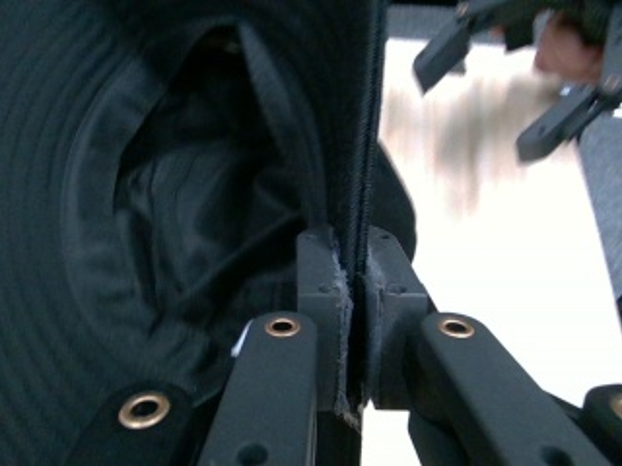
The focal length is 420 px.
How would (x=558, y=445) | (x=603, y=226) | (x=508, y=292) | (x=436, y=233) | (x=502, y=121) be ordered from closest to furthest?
1. (x=558, y=445)
2. (x=508, y=292)
3. (x=436, y=233)
4. (x=502, y=121)
5. (x=603, y=226)

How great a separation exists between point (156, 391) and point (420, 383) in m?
0.04

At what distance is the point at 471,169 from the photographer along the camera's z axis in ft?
0.96

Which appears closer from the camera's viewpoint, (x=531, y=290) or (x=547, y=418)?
(x=547, y=418)

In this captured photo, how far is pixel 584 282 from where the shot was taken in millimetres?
247

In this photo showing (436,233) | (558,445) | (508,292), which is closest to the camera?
(558,445)

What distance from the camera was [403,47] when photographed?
1.185ft

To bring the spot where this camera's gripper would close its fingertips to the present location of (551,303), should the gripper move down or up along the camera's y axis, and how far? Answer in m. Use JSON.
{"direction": "down", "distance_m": 0.033}

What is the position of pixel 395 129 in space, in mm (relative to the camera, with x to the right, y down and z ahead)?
(62, -77, 312)

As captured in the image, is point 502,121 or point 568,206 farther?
point 502,121

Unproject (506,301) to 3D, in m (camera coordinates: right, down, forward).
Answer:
(0.112, 0.039, 0.242)

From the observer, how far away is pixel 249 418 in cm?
5.3

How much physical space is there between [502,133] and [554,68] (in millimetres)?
57

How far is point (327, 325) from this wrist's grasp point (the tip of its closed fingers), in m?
0.04

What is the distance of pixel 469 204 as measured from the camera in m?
0.28

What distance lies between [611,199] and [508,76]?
3.322 feet

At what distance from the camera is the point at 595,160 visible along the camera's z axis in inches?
46.89

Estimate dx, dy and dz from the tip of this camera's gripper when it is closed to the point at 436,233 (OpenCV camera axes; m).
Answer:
(0.070, -0.007, 0.152)

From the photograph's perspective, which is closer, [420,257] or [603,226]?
[420,257]

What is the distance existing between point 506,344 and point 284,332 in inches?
7.80

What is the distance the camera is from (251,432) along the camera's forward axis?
0.05m

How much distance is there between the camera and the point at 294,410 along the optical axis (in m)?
0.05

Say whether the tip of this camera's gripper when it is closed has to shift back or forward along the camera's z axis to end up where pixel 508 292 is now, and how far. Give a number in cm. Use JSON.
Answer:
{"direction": "forward", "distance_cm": 13.1}

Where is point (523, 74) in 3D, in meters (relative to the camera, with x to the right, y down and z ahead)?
(0.172, -0.128, 0.342)

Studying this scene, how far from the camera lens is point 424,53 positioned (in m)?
0.26

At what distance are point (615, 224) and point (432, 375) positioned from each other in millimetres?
1273

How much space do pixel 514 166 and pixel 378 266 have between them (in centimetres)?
24.6
